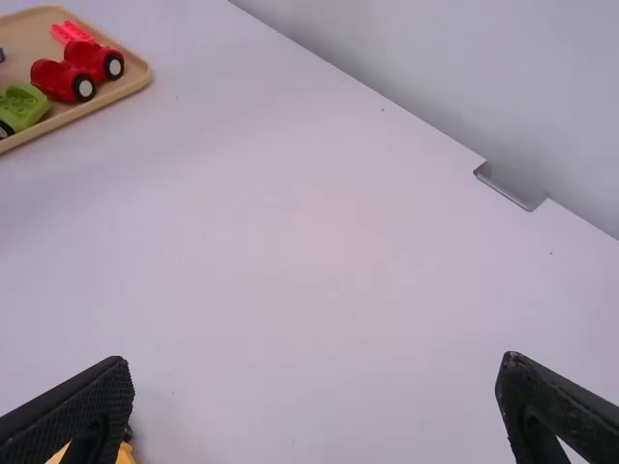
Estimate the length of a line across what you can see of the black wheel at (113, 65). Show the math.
True size ≈ 2.9 cm
Opposite edges: (113, 53), (113, 79)
Size in pixels = 79 - 53 = 26 px
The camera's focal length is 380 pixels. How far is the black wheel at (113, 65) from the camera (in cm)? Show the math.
Distance = focal length * true size / size in pixels = 380 * 2.9 / 26 = 42.4 cm
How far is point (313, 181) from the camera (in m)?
0.357
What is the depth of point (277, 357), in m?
0.256
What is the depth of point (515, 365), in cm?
8.6
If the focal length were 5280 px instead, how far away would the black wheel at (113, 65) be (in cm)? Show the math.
Distance = focal length * true size / size in pixels = 5280 * 2.9 / 26 = 588.9 cm
